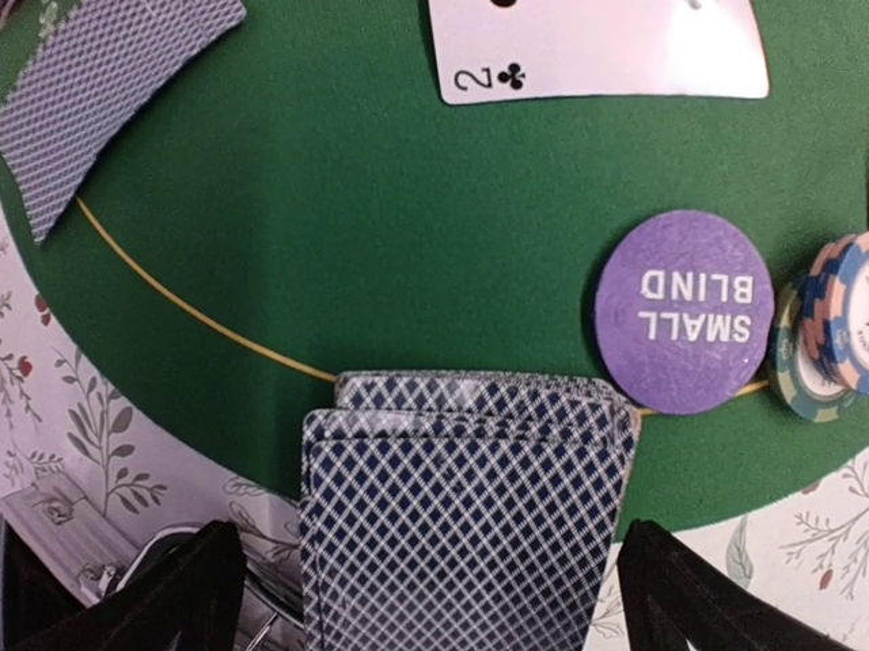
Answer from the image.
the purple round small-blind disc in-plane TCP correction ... Right by 0.055 metres; up by 0.050 metres
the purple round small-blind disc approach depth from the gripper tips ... 0.022 metres
